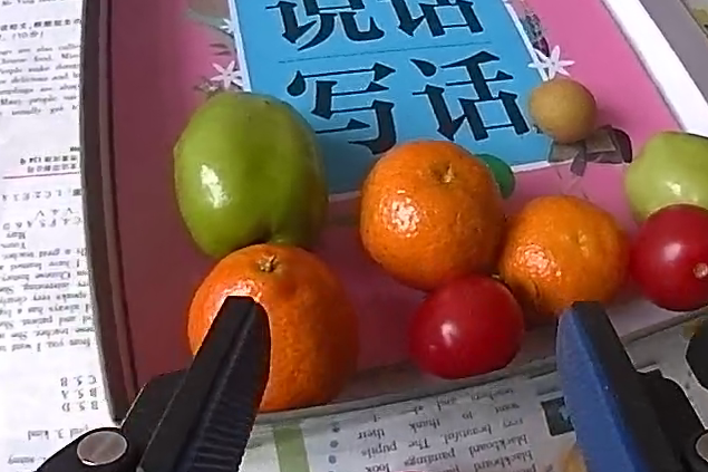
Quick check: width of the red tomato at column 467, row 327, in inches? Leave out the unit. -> 1.1
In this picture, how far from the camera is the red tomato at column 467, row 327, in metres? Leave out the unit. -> 0.166
